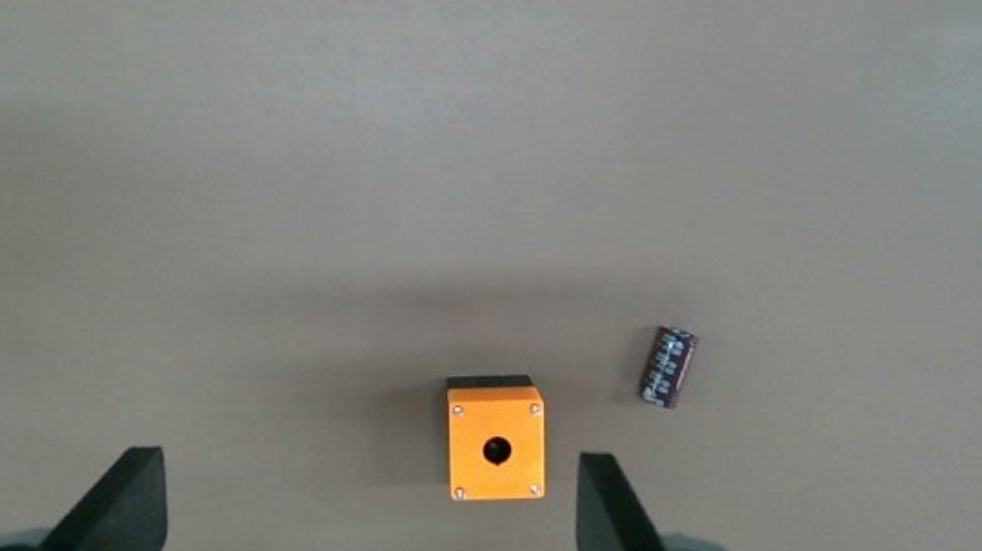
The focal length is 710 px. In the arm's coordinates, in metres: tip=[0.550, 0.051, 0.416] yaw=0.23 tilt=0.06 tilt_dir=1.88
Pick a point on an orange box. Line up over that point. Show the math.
Orange box: at (495, 411)
Spot straight below the gripper: (409, 258)
Gap right in the image ≈ 0.064 m
Gap up in the image ≈ -0.111 m
Image right, in the arm's axes = (cos(yaw), sin(yaw)) = (cos(0.23), sin(0.23)) = (0.974, 0.228)
Image up, in the arm's axes = (-sin(yaw), cos(yaw)) = (-0.228, 0.974)
Move = gap right × image right + gap up × image up = 0.064 × (0.974, 0.228) + (-0.111) × (-0.228, 0.974) = (0.088, -0.094) m
Target = tip + move = (0.550, 0.051) + (0.088, -0.094) = (0.638, -0.043) m
Length of the move = √(0.088² + (-0.094)²) = 0.129 m
Already lined up (within 0.02 m)? 0.129 ≥ 0.02, so no
